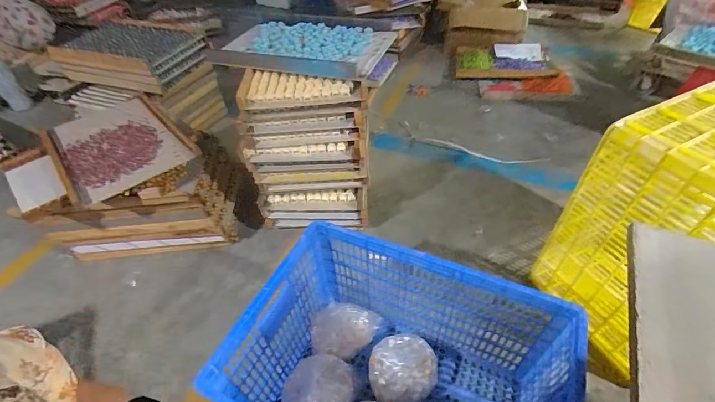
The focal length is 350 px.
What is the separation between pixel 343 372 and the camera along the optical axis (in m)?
0.940

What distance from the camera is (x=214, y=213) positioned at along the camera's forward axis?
1275 mm

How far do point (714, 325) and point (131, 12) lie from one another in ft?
9.397

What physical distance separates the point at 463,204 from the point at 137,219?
1213 mm

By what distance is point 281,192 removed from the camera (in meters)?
1.245

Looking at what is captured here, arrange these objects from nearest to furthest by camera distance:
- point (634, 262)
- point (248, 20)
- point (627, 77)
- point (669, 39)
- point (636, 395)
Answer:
point (636, 395) → point (634, 262) → point (669, 39) → point (627, 77) → point (248, 20)

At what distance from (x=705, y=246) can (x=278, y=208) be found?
3.677 ft

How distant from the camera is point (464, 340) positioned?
99.0 cm

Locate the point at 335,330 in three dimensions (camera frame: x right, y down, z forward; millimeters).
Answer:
(-60, 363, 980)

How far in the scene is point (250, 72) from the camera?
111.4 cm

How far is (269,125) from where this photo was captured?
3.607ft

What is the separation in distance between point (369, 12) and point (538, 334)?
193.1 cm

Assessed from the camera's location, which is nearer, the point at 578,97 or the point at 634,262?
the point at 634,262

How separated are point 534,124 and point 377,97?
0.837 m

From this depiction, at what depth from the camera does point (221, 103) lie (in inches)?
70.06

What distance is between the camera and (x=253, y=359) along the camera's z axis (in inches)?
31.76

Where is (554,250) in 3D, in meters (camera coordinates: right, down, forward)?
(0.592, 0.148, 1.057)

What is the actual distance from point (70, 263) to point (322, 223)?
1.023 meters

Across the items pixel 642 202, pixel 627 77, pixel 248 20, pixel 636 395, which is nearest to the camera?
pixel 636 395

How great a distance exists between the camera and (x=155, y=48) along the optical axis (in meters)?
1.498

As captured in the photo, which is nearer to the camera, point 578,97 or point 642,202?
point 642,202

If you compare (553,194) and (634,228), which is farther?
(553,194)

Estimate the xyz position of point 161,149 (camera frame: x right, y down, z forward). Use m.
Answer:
(-0.650, -0.170, 1.169)
